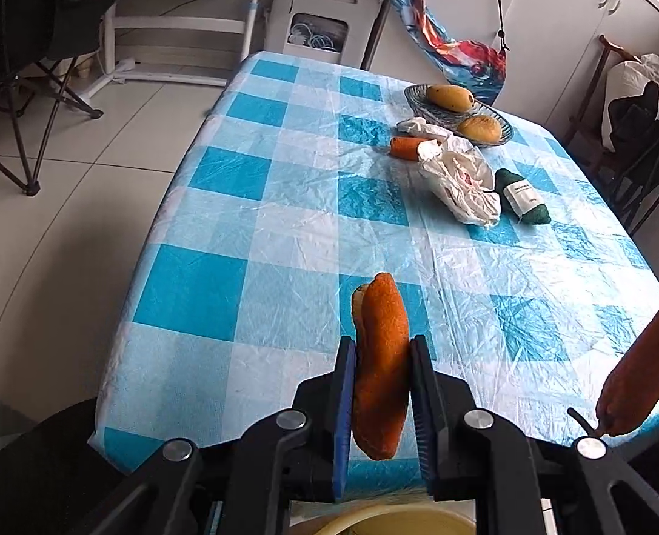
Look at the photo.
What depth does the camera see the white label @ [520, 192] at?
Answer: 31 cm.
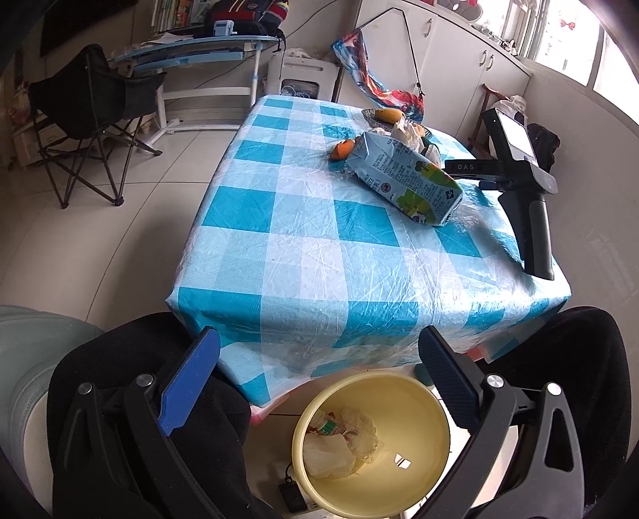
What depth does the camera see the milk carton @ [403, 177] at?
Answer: 23 cm.
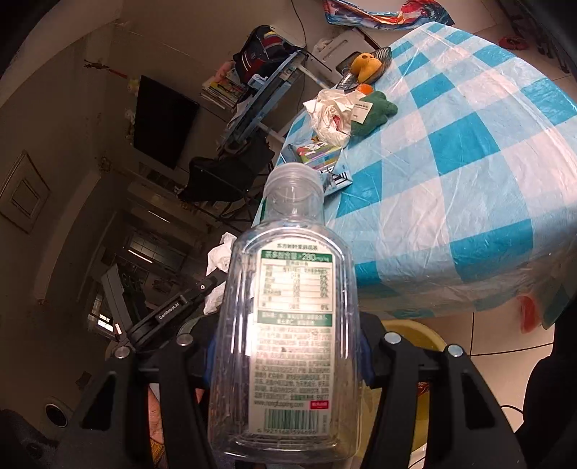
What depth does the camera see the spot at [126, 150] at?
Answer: 232 cm.
